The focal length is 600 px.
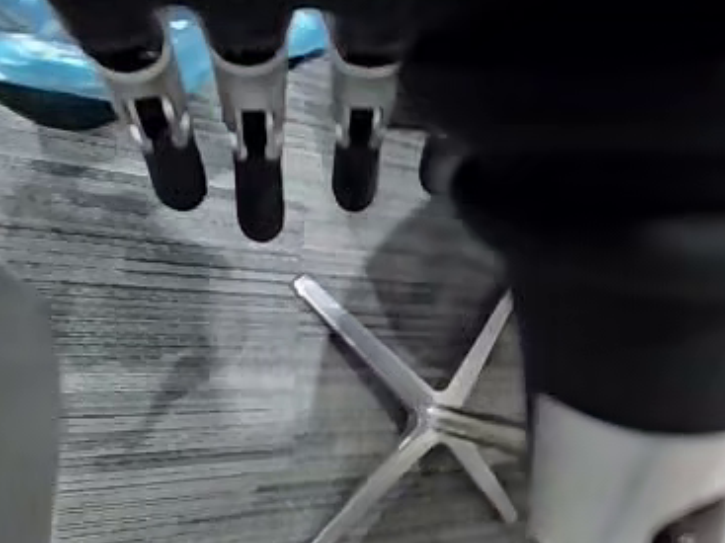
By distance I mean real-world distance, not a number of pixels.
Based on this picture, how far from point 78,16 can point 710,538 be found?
10.7 centimetres

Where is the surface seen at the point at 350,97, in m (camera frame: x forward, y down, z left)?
(0.153, -0.042, 0.003)

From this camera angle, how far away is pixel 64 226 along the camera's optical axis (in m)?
0.556

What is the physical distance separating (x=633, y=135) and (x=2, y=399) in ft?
0.487

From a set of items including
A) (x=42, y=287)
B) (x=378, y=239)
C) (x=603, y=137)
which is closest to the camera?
(x=603, y=137)

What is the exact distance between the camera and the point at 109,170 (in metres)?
0.583

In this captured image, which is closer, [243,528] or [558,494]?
[558,494]

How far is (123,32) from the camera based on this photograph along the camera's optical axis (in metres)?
0.105

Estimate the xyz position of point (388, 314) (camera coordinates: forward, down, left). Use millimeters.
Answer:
(743, 55, -32)

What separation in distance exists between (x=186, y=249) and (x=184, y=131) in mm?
482

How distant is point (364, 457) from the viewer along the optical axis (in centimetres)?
71.3

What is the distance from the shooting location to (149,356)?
59.1 cm

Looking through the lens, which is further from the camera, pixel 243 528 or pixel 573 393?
pixel 243 528

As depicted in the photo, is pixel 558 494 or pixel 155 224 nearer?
pixel 558 494

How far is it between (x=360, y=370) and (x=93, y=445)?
31.1 cm

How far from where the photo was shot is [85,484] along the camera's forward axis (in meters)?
0.549

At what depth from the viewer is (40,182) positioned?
0.548m

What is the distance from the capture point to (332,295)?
2.321 feet

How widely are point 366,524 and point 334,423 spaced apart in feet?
0.442

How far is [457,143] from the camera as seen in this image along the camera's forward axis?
0.065m

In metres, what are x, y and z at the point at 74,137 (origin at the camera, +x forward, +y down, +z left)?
(0.567, -0.126, 0.273)

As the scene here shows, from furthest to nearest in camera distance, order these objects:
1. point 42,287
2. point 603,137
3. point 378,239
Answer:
point 378,239 > point 42,287 > point 603,137

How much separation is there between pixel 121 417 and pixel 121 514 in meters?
0.098
